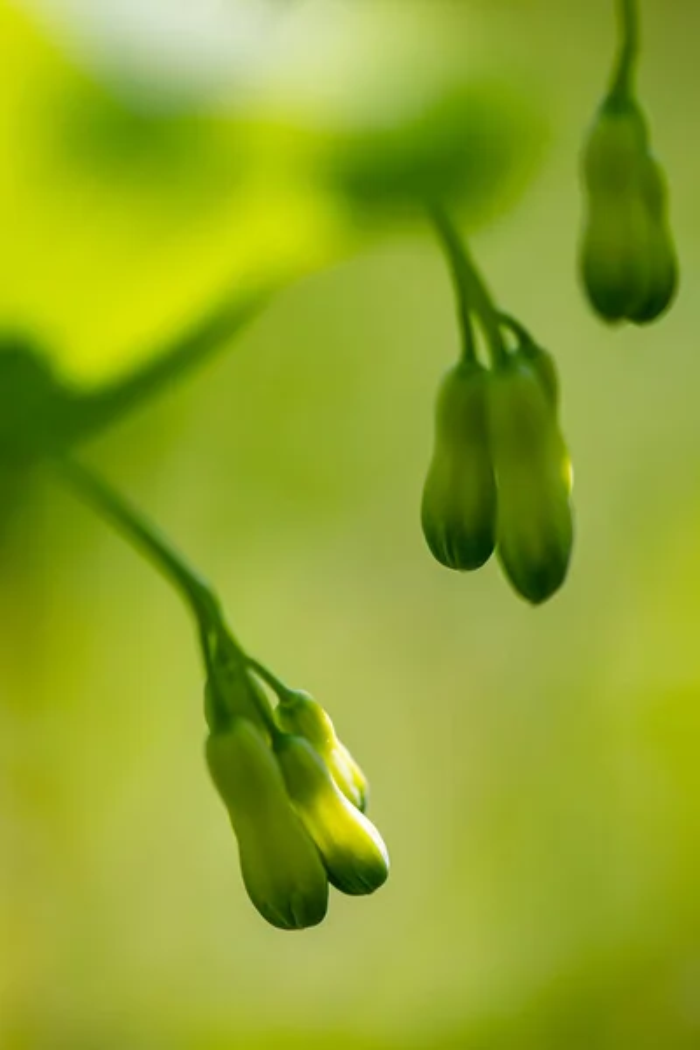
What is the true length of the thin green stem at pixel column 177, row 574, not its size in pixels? Around 19 mm.
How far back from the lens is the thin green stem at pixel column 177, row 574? Around 127 mm.
